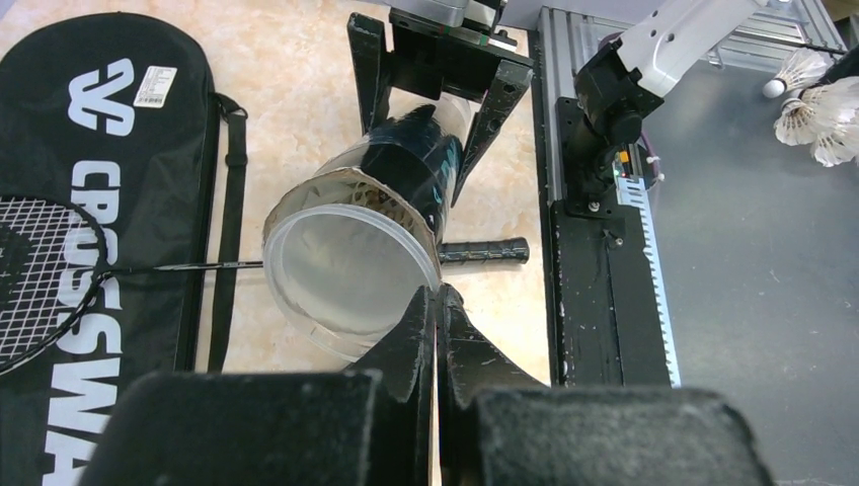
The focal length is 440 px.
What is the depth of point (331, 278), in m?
0.163
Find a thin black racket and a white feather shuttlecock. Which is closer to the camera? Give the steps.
Thin black racket: at (55, 270), depth ≈ 40.5 cm
White feather shuttlecock: at (806, 65), depth ≈ 69.3 cm
Comparison: 40.5 < 69.3
Closer: thin black racket
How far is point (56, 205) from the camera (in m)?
0.431
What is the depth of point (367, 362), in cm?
8.5
